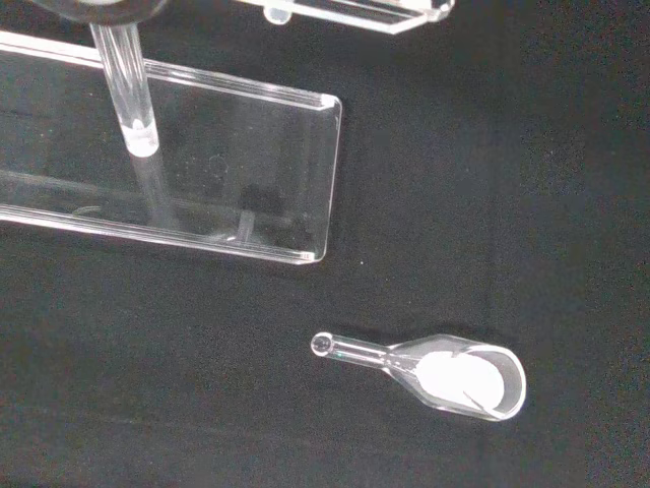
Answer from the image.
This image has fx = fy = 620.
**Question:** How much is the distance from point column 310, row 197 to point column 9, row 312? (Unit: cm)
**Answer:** 15.3cm or so.

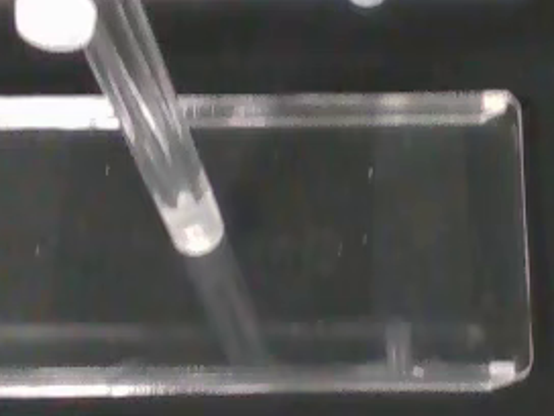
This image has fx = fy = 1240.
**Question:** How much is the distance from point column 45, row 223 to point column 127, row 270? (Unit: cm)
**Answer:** 3.1cm or so.

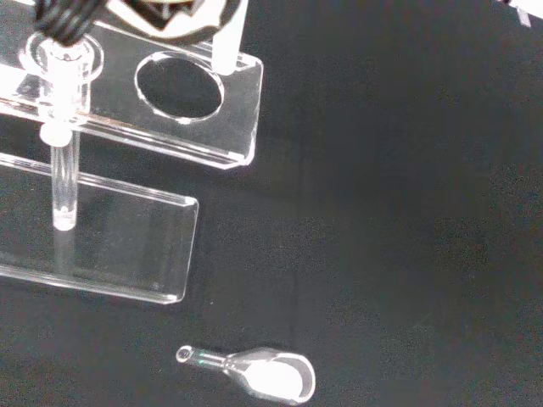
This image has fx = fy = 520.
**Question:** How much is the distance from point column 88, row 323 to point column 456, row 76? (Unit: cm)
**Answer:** 54.2cm or so.

